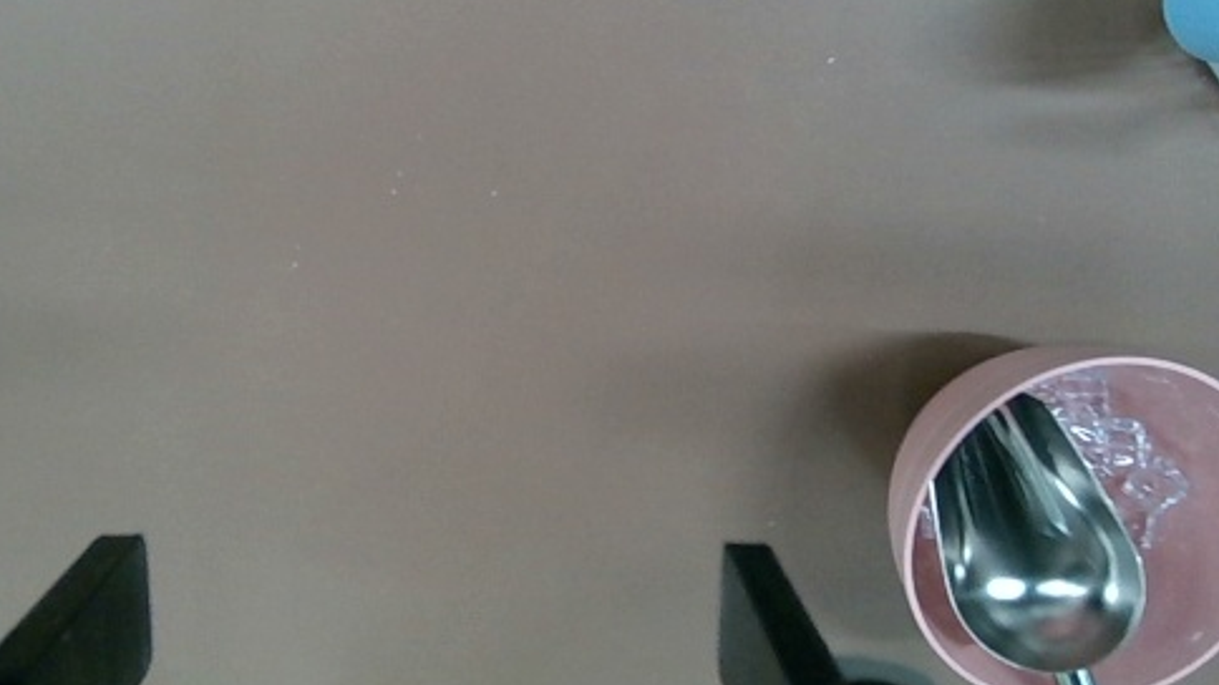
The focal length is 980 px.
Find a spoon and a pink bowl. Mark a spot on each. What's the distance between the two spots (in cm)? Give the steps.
Spoon: pixel (1041, 557), depth ≈ 51.1 cm
Pink bowl: pixel (1215, 557), depth ≈ 52.7 cm
Offset across the image ≈ 10.4 cm
Depth offset = 52.7 - 51.1 = 1.6 cm
Total distance = √(offset across the image² + depth offset²) = √(10.4² + 1.6²) = 10.5 cm
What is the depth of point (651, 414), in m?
0.571
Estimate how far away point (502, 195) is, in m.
0.540
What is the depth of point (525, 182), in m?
0.539
